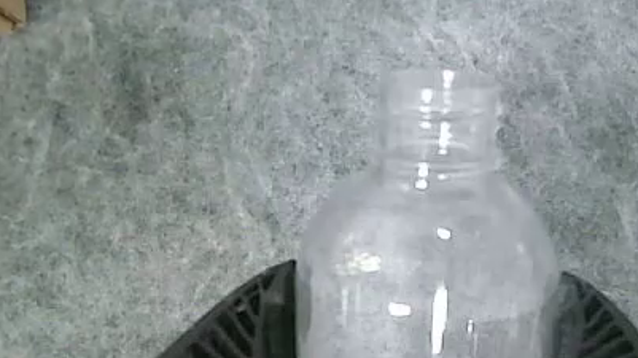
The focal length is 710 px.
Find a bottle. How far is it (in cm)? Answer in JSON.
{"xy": [430, 271], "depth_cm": 12.9}
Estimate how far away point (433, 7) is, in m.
0.182
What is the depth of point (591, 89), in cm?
18.0
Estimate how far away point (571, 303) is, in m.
0.132
